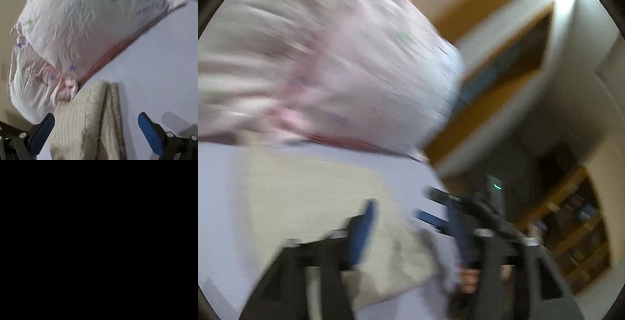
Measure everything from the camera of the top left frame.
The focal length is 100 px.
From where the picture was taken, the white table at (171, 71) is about 14 cm away.
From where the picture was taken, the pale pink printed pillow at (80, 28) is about 20 cm away.
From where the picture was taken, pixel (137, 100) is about 17 cm away.
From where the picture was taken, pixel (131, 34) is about 22 cm away.
